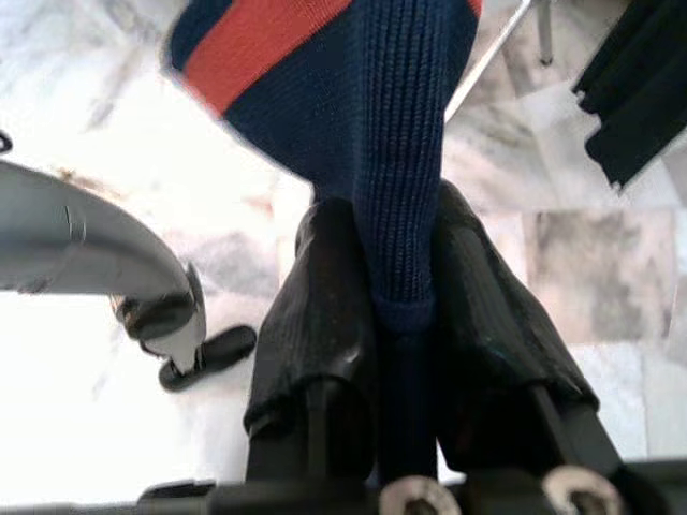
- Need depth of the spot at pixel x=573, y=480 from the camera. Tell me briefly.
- Roughly 6.1 centimeters from the viewpoint.
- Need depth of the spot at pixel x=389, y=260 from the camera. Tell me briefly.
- Roughly 6.3 centimeters from the viewpoint.
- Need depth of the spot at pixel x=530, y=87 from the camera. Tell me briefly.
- Roughly 106.5 centimeters from the viewpoint.
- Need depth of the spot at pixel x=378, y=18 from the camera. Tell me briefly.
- Roughly 5.7 centimeters from the viewpoint.
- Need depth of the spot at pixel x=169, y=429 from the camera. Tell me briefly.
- Roughly 73.4 centimeters from the viewpoint.
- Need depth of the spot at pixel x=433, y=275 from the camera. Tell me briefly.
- Roughly 6.6 centimeters from the viewpoint.
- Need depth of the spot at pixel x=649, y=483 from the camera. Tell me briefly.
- About 6.0 centimeters.
